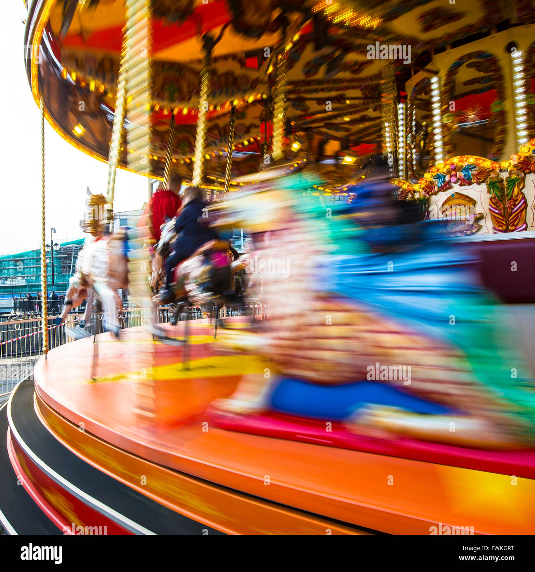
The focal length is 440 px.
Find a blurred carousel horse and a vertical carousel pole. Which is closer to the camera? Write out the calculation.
Blurred carousel horse: pixel (201, 274), depth ~ 333.0 cm
Vertical carousel pole: pixel (43, 240), depth ~ 453.6 cm
Compare the depths: 333.0 < 453.6
Closer: blurred carousel horse
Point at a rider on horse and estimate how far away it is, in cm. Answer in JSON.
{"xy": [186, 238], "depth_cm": 360.1}
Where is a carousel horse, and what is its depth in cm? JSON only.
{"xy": [110, 272], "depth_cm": 355.1}
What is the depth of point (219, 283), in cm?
340.6
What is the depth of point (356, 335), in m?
2.206
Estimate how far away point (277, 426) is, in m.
2.313
